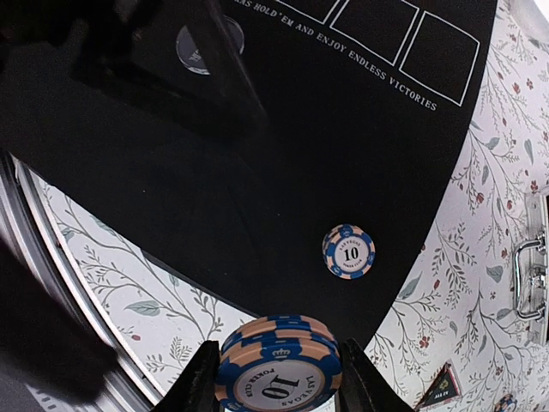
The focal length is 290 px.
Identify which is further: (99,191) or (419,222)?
(419,222)

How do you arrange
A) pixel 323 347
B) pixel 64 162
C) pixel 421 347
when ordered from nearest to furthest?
pixel 323 347 → pixel 64 162 → pixel 421 347

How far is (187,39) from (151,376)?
0.306m

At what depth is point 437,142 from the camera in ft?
0.785

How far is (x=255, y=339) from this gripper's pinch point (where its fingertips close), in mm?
26

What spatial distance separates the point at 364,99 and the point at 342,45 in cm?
5.7

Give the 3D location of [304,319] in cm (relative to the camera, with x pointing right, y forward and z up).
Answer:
(0.8, 8.1, -3.4)

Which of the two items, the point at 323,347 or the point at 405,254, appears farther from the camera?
the point at 405,254

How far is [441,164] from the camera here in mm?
239

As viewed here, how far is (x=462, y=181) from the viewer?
253 millimetres

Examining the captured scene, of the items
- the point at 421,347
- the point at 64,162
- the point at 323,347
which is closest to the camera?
the point at 323,347

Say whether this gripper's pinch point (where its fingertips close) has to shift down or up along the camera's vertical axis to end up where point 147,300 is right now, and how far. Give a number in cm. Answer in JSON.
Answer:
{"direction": "down", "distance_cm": 3.0}

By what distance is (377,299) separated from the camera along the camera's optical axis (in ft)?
0.770

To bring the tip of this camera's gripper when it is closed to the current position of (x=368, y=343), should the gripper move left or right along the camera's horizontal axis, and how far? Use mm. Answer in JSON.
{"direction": "right", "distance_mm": 81}

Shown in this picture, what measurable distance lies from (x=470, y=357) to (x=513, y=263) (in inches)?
4.77

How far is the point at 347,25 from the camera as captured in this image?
0.238 m

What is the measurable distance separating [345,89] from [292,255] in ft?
0.488

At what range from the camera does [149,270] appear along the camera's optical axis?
0.225m

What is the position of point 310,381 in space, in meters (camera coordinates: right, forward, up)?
(0.010, 0.075, -0.052)

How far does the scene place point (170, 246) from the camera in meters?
0.224

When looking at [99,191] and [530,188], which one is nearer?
[99,191]

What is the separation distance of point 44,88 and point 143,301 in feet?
0.753

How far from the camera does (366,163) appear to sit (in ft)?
0.781

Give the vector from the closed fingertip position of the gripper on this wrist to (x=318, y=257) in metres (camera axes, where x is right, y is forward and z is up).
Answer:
(0.033, 0.141, 0.008)

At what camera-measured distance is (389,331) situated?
24.5 centimetres

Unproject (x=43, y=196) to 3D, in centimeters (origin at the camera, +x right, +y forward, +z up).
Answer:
(-21.8, 21.4, 0.7)

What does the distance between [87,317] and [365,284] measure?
26.2 cm
